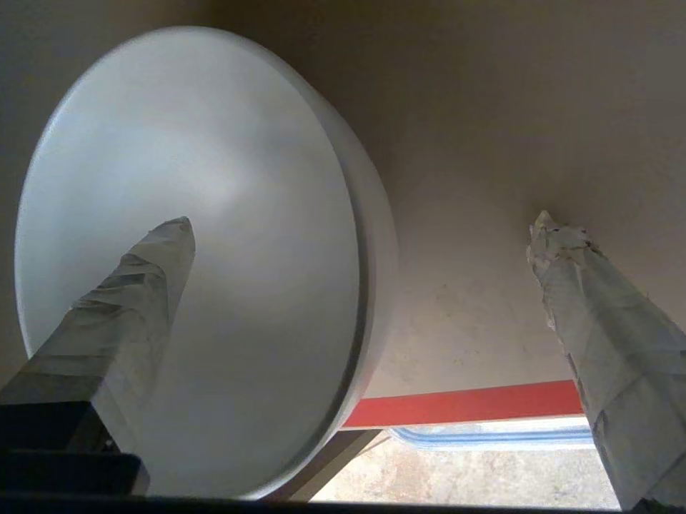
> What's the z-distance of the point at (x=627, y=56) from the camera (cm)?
Roughly 12.1 cm.
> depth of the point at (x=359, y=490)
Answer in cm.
The camera is 69.9 cm from the point at (x=359, y=490).
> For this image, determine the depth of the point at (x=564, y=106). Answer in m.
About 0.128 m from the camera.
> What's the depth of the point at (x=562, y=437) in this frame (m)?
Roughly 0.306 m from the viewpoint.
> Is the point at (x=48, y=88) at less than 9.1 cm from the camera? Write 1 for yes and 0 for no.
0
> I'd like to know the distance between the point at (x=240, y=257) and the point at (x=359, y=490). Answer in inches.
I'd say 25.7 in.
